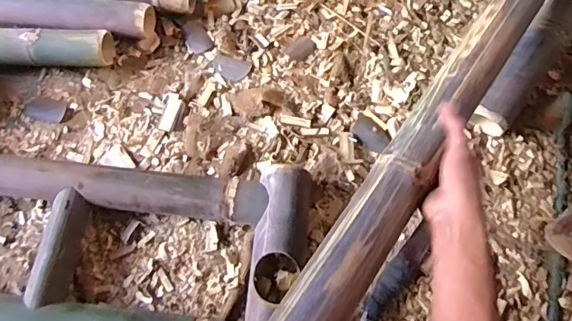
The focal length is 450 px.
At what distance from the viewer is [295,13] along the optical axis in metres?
0.851

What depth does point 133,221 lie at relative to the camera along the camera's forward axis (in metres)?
0.736

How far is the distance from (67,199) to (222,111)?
0.943ft

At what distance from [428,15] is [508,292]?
19.30 inches

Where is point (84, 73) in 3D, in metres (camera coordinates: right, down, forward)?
(-0.375, -0.162, 0.806)

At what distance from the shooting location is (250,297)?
667 millimetres

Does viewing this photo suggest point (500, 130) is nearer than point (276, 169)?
No

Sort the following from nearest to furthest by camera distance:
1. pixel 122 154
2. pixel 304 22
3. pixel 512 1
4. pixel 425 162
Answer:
pixel 425 162, pixel 512 1, pixel 122 154, pixel 304 22

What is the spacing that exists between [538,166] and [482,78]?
24.6 centimetres

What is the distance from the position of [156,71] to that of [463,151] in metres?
0.546

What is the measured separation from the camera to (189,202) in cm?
69.3

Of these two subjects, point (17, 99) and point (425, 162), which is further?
point (17, 99)

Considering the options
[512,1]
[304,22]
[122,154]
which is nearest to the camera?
[512,1]

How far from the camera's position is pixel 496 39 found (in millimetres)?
637

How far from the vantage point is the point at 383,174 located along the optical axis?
0.558 metres

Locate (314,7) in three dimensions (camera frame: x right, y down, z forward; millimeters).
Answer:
(53, -298, 856)

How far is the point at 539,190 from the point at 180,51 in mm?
658

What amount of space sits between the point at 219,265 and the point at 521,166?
517 mm

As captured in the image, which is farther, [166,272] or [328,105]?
[328,105]

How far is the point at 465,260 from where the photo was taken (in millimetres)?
503

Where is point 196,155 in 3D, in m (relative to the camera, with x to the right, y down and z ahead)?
(-0.154, -0.011, 0.763)

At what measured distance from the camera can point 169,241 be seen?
72.8 cm

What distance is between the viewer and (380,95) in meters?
0.807
